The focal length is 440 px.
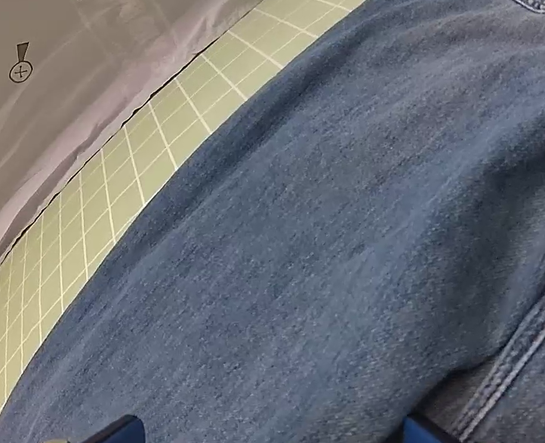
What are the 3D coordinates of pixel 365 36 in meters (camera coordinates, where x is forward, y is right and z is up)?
(0.266, 0.058, 0.122)

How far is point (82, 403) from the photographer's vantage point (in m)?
0.253

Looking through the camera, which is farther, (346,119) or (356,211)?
(346,119)

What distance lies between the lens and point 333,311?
0.179 metres

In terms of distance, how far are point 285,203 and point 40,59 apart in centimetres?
37.5

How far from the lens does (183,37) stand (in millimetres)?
467

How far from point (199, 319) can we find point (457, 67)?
0.629 feet

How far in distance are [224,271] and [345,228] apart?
72mm

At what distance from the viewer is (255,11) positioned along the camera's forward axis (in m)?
0.444

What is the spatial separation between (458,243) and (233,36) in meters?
0.371

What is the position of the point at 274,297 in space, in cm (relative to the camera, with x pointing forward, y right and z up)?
(20.7, 0.1, -3.5)

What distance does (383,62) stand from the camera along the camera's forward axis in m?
0.252

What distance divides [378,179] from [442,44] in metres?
0.099

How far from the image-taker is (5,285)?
47.8cm

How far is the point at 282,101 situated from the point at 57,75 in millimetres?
319

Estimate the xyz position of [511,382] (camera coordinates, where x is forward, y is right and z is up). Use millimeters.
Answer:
(123, 79, -49)

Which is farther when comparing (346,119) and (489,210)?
(346,119)

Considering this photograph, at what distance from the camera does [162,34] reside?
1.534ft

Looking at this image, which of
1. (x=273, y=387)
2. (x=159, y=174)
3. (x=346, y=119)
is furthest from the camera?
(x=159, y=174)

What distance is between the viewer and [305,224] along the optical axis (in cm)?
22.1

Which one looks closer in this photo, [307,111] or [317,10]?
[307,111]

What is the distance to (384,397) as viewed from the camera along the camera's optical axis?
135mm

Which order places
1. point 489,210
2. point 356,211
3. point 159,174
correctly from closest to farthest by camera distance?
1. point 489,210
2. point 356,211
3. point 159,174
